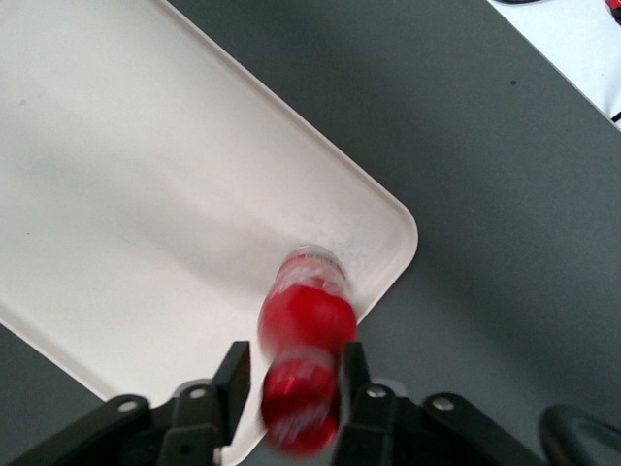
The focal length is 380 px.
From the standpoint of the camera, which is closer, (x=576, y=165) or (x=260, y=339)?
(x=260, y=339)

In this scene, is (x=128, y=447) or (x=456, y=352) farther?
(x=456, y=352)

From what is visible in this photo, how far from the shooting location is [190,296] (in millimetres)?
296

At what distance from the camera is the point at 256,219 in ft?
0.977

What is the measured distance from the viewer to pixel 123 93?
285 millimetres

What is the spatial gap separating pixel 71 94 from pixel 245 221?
0.164 metres

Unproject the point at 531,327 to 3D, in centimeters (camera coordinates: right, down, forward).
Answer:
(18.6, 8.1, 31.9)

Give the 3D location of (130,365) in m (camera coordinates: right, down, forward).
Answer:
(-0.147, 0.105, 0.295)

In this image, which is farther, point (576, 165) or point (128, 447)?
point (576, 165)

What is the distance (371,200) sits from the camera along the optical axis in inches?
11.93

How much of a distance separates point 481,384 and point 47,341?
14.04 inches

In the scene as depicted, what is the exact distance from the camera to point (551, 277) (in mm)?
318

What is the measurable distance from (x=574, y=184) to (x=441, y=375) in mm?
198

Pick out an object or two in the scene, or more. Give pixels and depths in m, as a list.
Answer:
- cream-white tray [146, 194]: 0.290 m
- coke bottle [306, 311]: 0.174 m

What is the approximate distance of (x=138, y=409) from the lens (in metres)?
0.102

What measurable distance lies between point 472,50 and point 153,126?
0.262 meters

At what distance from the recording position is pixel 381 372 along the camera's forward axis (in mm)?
312

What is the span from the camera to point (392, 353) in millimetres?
311
